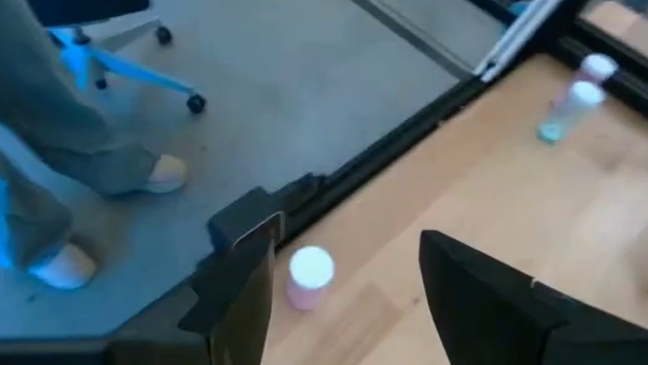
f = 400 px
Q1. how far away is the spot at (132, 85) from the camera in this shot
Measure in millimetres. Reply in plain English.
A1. Close to 1447 millimetres.

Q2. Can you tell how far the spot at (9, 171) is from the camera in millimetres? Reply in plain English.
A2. Its depth is about 819 millimetres.

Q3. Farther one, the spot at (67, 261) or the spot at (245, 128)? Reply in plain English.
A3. The farther one is the spot at (245, 128).

